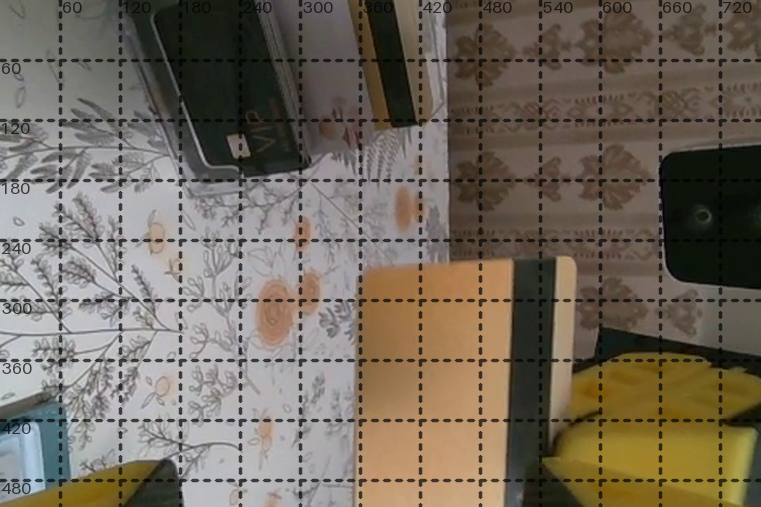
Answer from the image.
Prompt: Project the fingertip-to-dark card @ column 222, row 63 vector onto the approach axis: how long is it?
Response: 0.204 m ahead.

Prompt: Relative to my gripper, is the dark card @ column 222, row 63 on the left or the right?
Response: I'm going with left.

